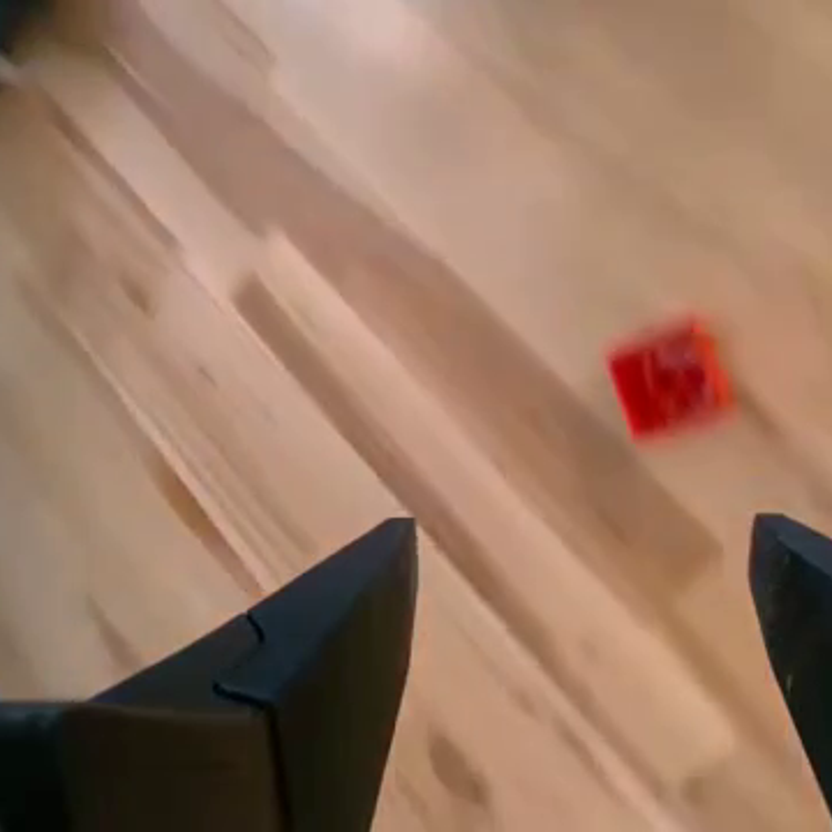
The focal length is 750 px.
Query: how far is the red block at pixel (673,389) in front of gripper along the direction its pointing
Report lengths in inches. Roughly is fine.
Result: 5
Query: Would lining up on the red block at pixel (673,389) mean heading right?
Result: Yes.
